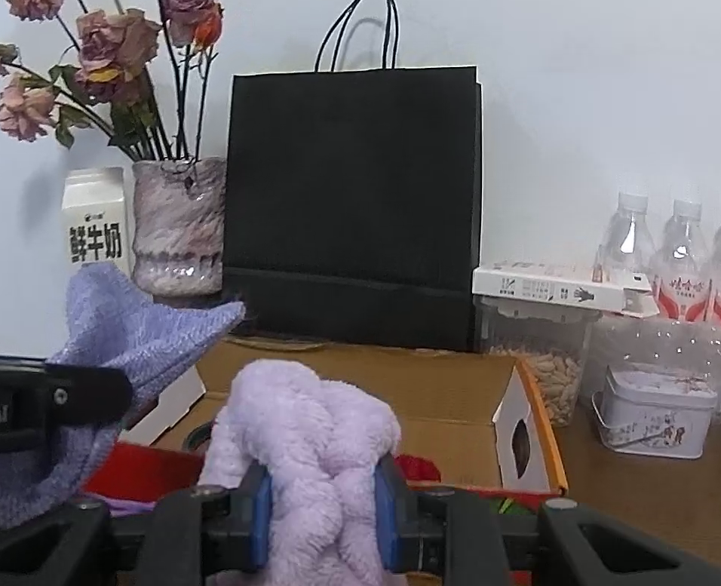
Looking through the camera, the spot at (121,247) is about 57.2 cm away.
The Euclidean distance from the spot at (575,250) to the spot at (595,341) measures 10.7 cm.
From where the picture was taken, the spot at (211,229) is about 57.4 cm away.
